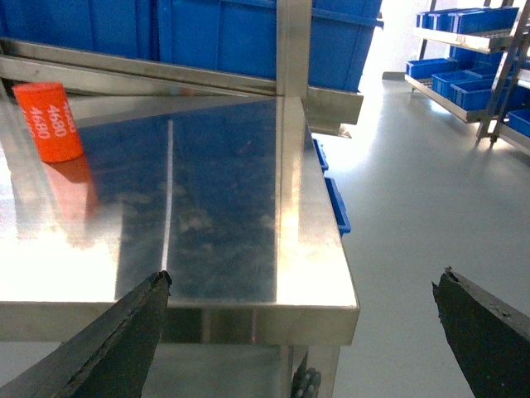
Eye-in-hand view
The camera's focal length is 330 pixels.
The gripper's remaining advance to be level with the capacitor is 0.291 m.
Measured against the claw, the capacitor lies left.
